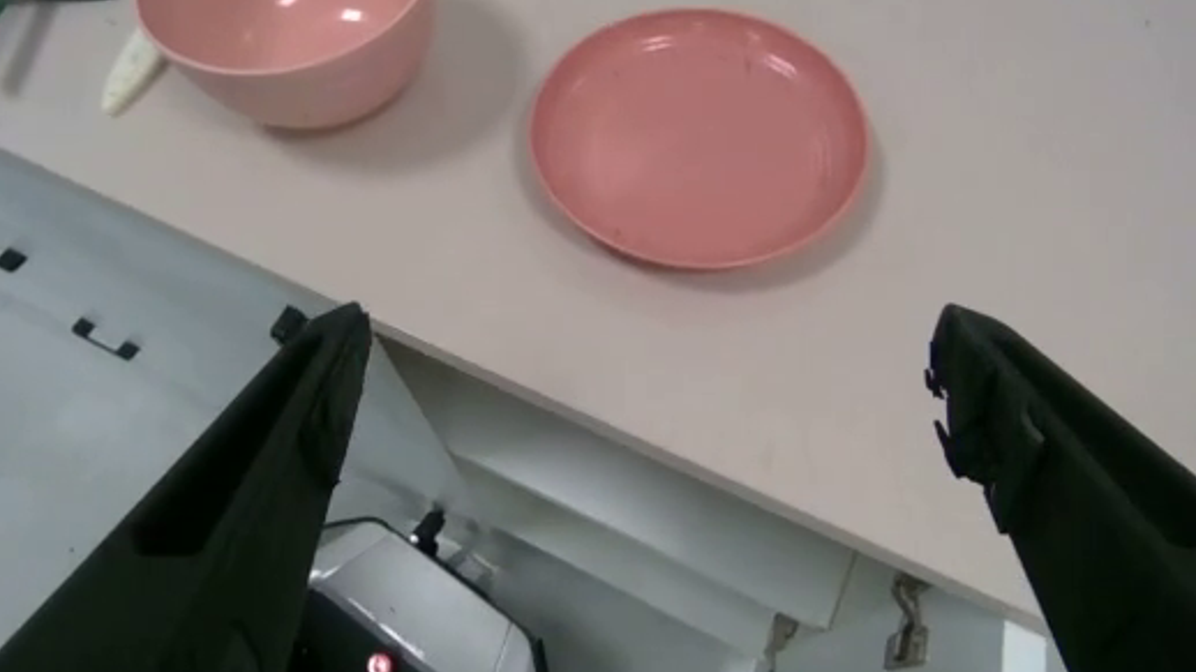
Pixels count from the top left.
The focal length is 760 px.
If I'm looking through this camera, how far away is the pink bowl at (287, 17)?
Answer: about 41.9 cm
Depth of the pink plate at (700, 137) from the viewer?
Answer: about 39.2 cm
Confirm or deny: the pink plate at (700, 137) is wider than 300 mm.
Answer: no
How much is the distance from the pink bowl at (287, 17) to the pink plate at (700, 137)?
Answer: about 23.9 cm
